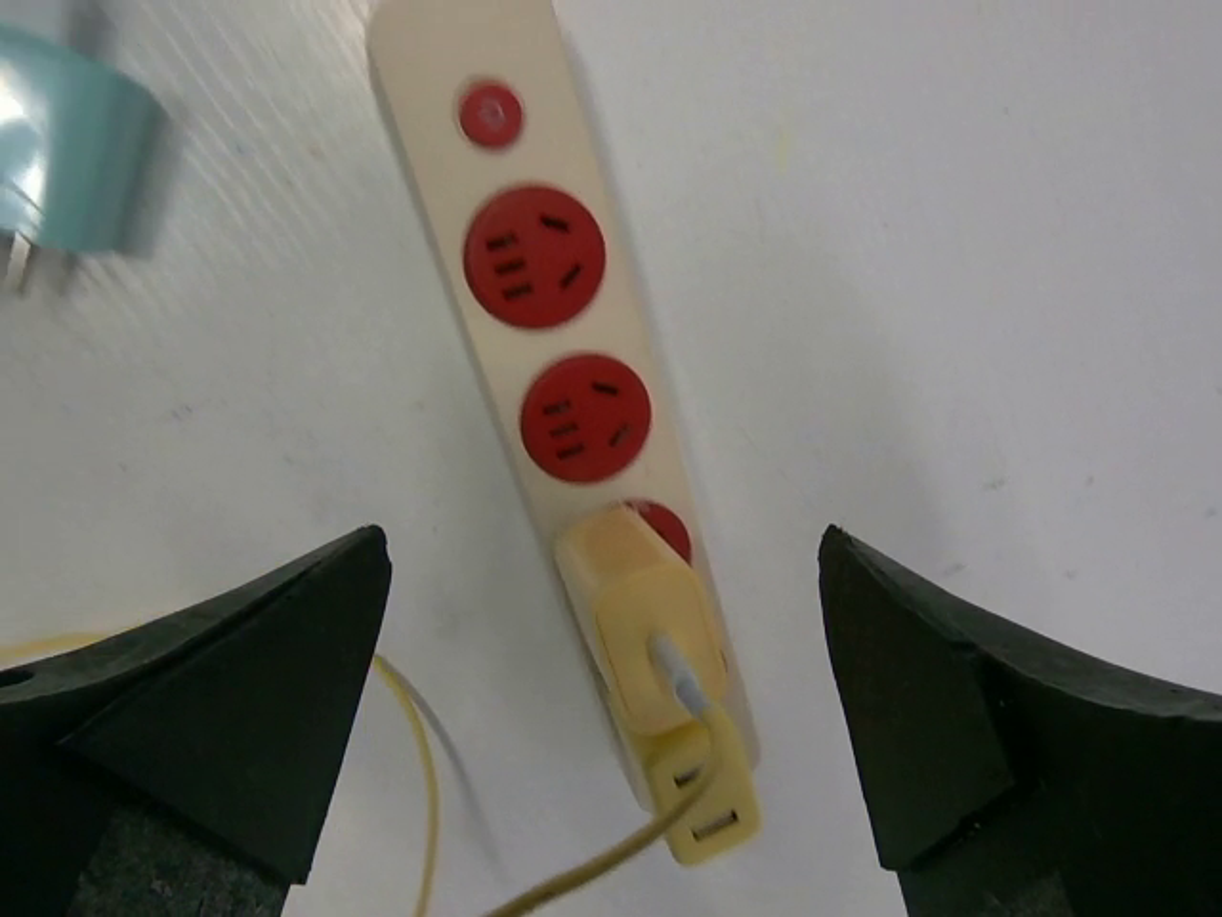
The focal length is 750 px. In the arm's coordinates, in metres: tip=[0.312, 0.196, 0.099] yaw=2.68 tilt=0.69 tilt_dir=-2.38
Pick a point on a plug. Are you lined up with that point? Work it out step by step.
Plug: pixel (79, 123)
Spot straight below the gripper: (550, 473)
Offset right in the picture ≈ -0.102 m
Offset up in the picture ≈ 0.086 m
Picture right, in the arm's axes = (cos(yaw), sin(yaw)) = (cos(2.68), sin(2.68)) = (-0.895, 0.445)
Picture up, in the arm's axes = (-sin(yaw), cos(yaw)) = (-0.445, -0.895)
Move = offset right · picture right + offset up · picture up = -0.102 · (-0.895, 0.445) + 0.086 · (-0.445, -0.895) = (0.053, -0.122) m
Goal = tip + move = (0.312, 0.196) + (0.053, -0.122) = (0.365, 0.074) m
Distance to move = √(0.053² + (-0.122)²) = 0.133 m
Lined up (within 0.02 m)? 0.133 ≥ 0.02, so no
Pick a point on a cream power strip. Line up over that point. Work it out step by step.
Cream power strip: pixel (472, 77)
Spot straight below the gripper: (550, 473)
Offset right in the picture ≈ -0.016 m
Offset up in the picture ≈ 0.099 m
Picture right, in the arm's axes = (cos(yaw), sin(yaw)) = (cos(2.68), sin(2.68)) = (-0.895, 0.445)
Picture up, in the arm's axes = (-sin(yaw), cos(yaw)) = (-0.445, -0.895)
Move = offset right · picture right + offset up · picture up = -0.016 · (-0.895, 0.445) + 0.099 · (-0.445, -0.895) = (-0.030, -0.096) m
Goal = tip + move = (0.312, 0.196) + (-0.030, -0.096) = (0.282, 0.100) m
Distance to move = √((-0.030)² + (-0.096)²) = 0.101 m
Lined up before the move (within 0.02 m)? 0.101 ≥ 0.02, so no
